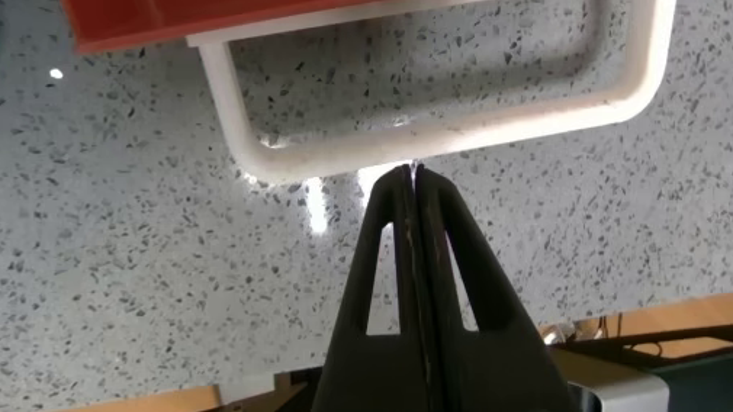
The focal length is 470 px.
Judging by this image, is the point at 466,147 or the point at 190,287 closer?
the point at 466,147

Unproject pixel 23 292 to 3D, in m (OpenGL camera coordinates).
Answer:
(-0.139, -0.035, -0.190)

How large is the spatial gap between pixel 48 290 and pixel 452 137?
6.78 inches

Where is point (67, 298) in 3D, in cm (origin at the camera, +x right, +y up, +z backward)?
(-12.3, -3.8, -19.4)

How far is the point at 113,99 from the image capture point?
0.166m

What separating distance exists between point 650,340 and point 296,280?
29.6 centimetres

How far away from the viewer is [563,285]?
23.3cm

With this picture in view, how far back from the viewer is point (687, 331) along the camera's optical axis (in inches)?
14.11

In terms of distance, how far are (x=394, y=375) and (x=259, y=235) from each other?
13.4 centimetres

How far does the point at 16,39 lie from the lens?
15.4 cm

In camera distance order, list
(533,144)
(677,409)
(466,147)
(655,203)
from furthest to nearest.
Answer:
1. (677,409)
2. (655,203)
3. (533,144)
4. (466,147)

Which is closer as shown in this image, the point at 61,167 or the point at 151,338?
the point at 61,167

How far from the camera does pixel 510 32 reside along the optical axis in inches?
7.00

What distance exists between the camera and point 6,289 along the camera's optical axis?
0.188 metres

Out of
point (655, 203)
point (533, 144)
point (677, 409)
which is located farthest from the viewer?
point (677, 409)

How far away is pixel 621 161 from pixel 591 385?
0.597 ft

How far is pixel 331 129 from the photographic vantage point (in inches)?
7.19

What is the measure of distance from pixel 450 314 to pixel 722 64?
0.650ft

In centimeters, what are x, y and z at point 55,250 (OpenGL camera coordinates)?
(-12.2, -1.7, -18.5)

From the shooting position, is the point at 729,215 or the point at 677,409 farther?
the point at 677,409

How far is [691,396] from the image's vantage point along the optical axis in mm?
323

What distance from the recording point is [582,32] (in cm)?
18.2

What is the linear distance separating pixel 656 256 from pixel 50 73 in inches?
10.86
